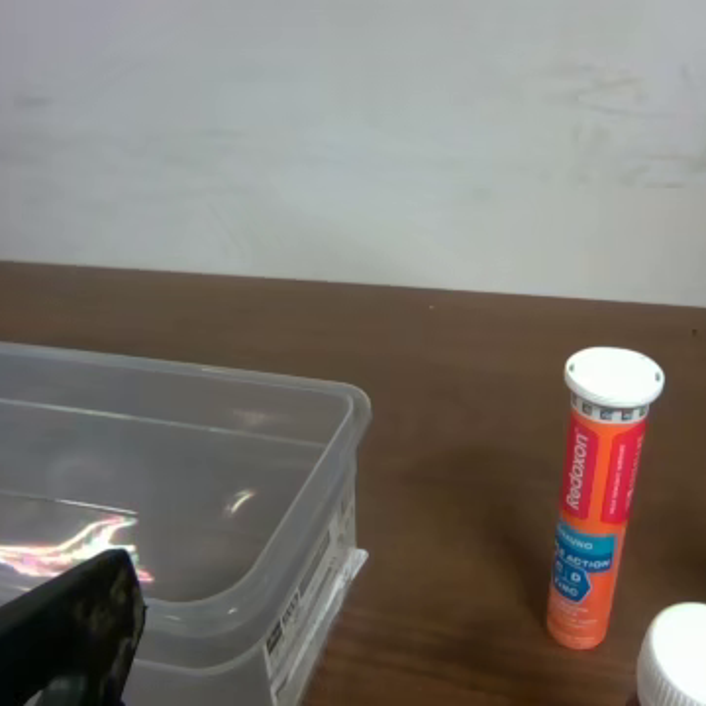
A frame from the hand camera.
how much sideways and how much vertical for the gripper to target the white cap at 703,665
Measure in inches. Number only. Count right and down as positive.
=> +2.4, +2.3
I need to center on the container at 616,379. Shift left or right?
=> right
